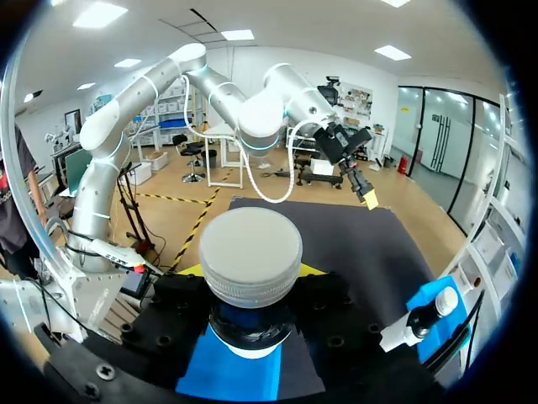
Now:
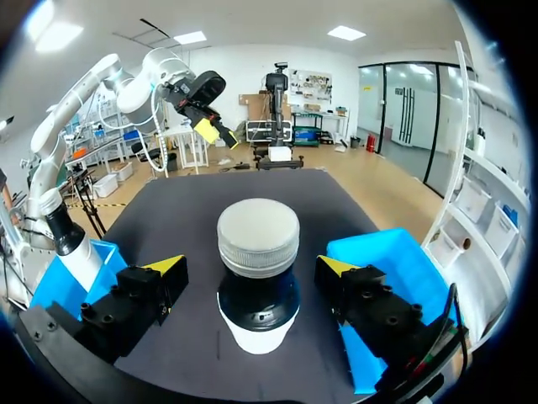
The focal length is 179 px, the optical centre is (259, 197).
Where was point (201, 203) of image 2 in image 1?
[311, 239]
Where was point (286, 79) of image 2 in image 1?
[336, 94]
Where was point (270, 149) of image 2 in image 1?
[313, 161]
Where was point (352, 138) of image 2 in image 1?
[386, 157]
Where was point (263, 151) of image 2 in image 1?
[304, 160]
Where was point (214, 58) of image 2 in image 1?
[259, 58]
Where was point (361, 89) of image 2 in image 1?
[399, 109]
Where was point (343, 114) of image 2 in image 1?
[380, 132]
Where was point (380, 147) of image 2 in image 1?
[411, 170]
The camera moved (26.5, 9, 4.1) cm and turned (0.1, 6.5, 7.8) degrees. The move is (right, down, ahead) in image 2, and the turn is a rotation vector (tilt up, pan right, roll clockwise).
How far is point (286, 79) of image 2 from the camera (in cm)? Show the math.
In image 1: (336, 94)
Lens distortion: too large to triangulate
Depth by eye ~ 202.6 cm
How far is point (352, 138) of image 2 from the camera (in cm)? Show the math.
In image 1: (386, 157)
Lens distortion: too large to triangulate
Depth by eye ~ 371.5 cm
